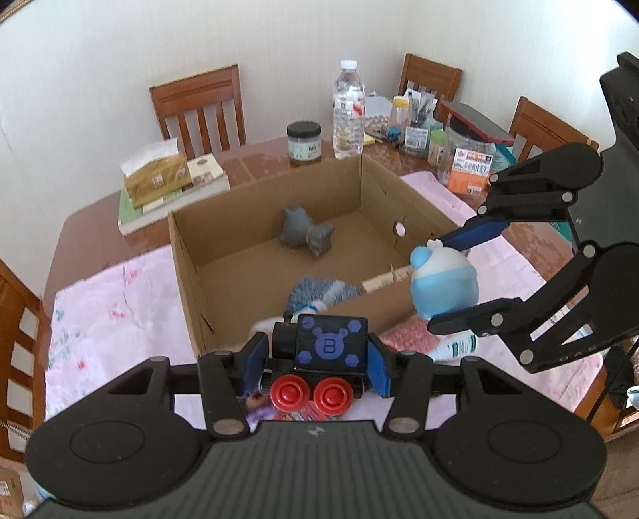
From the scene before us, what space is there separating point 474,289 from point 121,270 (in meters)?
0.474

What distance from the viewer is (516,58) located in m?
0.743

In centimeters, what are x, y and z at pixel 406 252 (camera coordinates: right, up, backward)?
(12.6, 2.4, -40.6)

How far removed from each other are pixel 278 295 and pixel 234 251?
106 mm

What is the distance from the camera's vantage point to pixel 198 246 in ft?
1.270

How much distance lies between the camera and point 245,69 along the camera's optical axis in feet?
3.506

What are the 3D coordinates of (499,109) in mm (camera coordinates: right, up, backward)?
(769, 668, -942)

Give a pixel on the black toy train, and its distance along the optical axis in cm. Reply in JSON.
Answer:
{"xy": [319, 351], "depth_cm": 13.4}

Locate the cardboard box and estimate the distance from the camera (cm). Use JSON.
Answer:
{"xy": [224, 255], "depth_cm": 42.1}

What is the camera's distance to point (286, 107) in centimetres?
128.3

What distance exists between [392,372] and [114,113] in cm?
138.6

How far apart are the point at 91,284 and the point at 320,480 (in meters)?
0.504

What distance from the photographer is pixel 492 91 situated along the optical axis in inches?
36.54

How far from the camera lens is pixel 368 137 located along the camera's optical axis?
2.207 feet

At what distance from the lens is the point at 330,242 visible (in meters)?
0.412

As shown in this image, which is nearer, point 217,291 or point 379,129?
point 217,291

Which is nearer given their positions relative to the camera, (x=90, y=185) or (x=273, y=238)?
(x=273, y=238)

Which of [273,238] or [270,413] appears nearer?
[270,413]

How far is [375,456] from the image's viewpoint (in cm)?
4.8
